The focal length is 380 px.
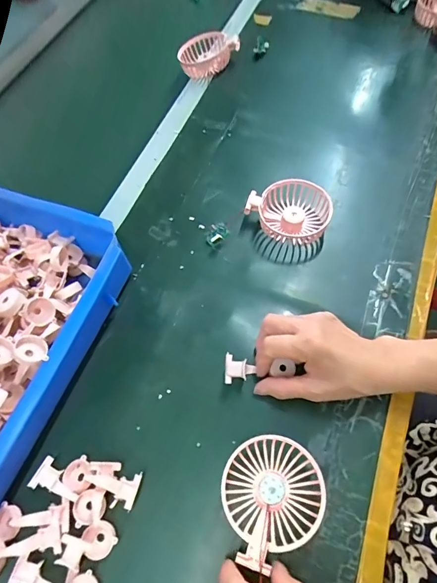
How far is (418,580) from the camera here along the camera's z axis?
11.64 inches

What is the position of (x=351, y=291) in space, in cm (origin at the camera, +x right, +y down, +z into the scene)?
(15.8, 0.0, 45.1)

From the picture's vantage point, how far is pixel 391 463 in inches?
14.39

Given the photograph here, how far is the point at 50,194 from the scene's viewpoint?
7.278ft

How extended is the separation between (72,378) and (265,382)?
0.215 m

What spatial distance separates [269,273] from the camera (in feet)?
1.528

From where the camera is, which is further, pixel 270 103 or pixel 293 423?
pixel 270 103

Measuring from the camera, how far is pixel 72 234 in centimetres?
45.8

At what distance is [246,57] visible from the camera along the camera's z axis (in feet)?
2.124

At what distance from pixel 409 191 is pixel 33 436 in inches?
21.25

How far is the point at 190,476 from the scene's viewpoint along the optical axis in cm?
36.9

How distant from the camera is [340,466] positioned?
36.5 cm

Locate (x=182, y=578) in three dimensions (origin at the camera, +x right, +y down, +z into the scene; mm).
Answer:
(-32, 252, 333)

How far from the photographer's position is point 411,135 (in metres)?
0.561

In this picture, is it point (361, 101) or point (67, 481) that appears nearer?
point (67, 481)

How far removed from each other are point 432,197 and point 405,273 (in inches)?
4.96

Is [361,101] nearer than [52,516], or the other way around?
[52,516]

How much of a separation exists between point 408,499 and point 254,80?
694 millimetres

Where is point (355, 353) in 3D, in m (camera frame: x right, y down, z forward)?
(0.130, 0.059, 0.361)

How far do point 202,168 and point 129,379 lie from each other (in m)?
0.318

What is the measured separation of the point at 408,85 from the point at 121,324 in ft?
2.001

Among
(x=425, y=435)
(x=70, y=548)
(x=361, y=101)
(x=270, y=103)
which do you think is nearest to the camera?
(x=70, y=548)

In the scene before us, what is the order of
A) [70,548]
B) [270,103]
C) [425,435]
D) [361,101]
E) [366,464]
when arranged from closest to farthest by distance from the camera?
[70,548] → [366,464] → [425,435] → [361,101] → [270,103]
